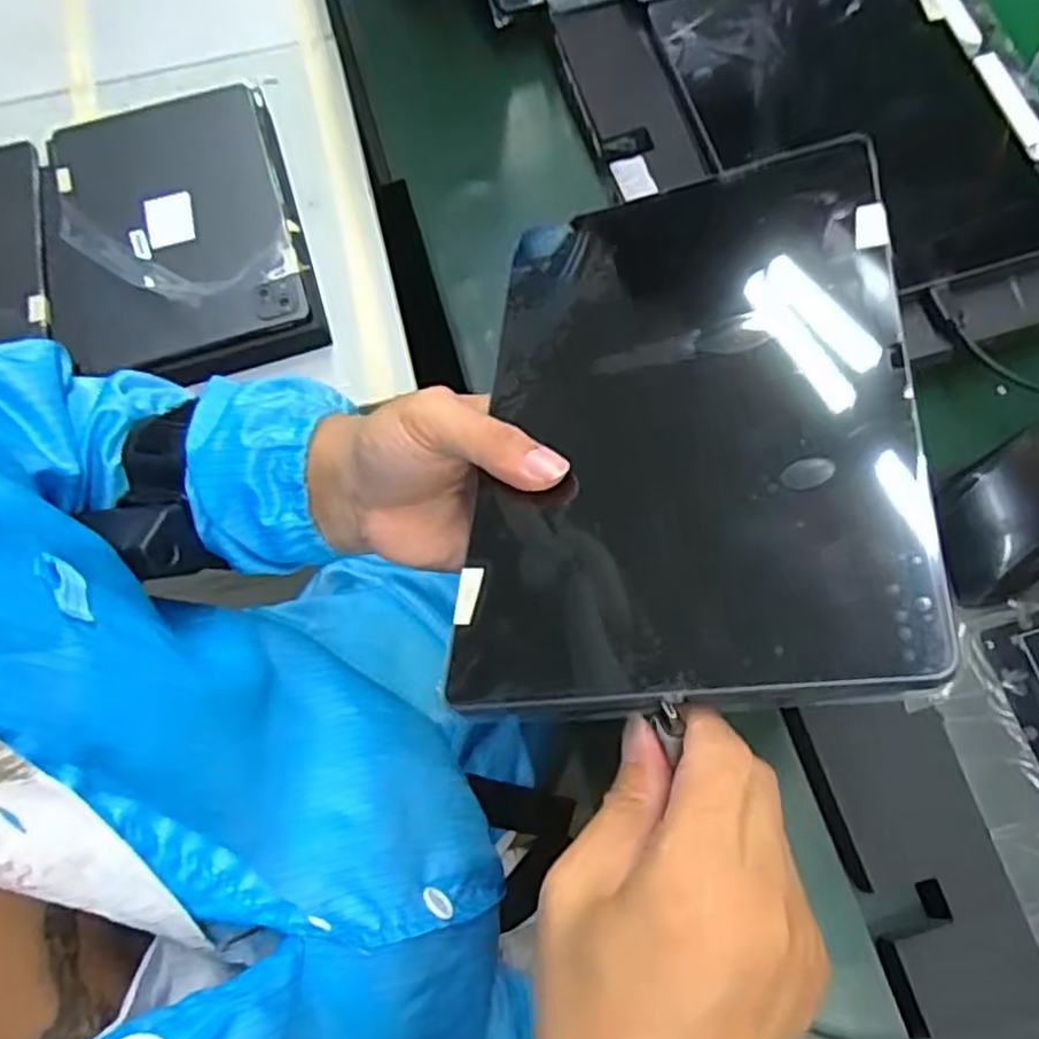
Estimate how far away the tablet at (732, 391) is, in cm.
30.0
